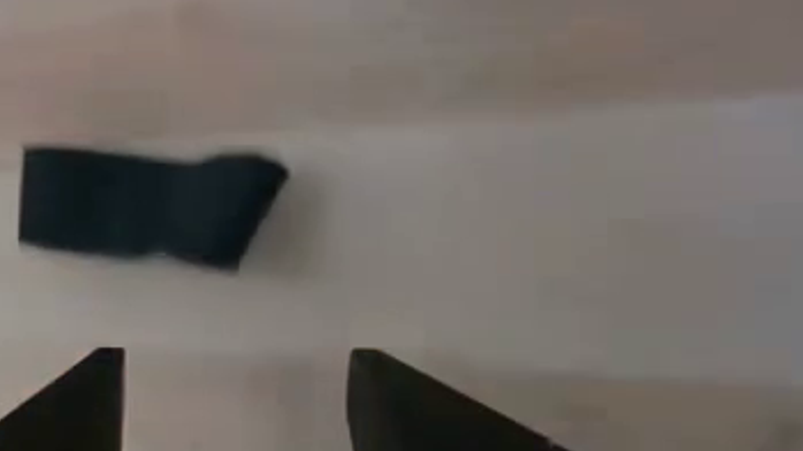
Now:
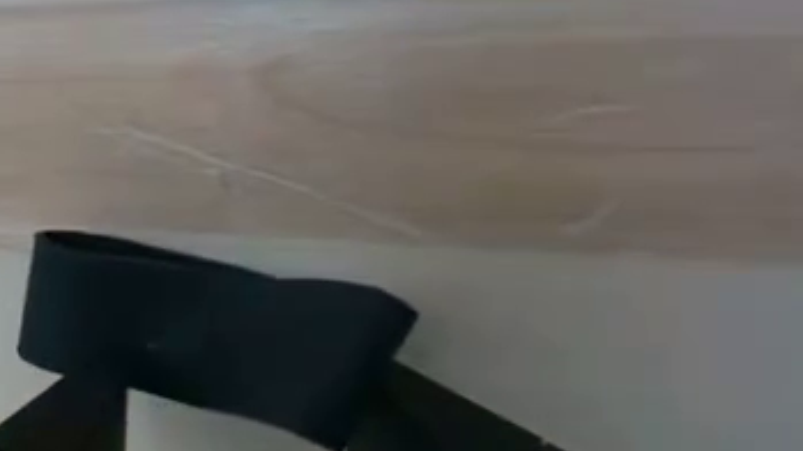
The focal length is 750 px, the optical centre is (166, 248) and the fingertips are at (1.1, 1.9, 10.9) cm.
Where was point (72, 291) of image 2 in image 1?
[56, 187]
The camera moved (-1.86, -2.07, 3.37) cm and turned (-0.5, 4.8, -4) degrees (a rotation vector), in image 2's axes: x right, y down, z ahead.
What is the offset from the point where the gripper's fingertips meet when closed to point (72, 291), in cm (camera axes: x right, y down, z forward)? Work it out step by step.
Same point in image 1: (56, 187)
Lens distortion: small
With the camera's turn undone = (56, 187) rotated by (0.5, -4.8, 4) degrees = (-4, 170)
Shift in y = 170 - 291 = -121 px
Pixels from centre = 170 - 248 = -78 px
Depth = (focal length * move down - pixels from centre * move ahead) / shift = (750 * (-2.07) - (-78) * 3.37) / (-121) = (-1552.5 - (-262.86)) / (-121) = -1289.64 / (-121) = 10.7 cm
Right of the camera = (x - centre x) * depth / focal length = (72 - 166) * 10.7 / 750 = -1.3 cm
Down from the camera = (y - centre y) * depth / focal length = (291 - 248) * 10.7 / 750 = 0.6 cm
From the fingertips = (right, down, depth) - fingertips = (-1.3, 0.6, 10.7) - (1.1, 1.9, 10.9) = (-2.4, -1.3, -0.2) cm
Between the fingers? maybe
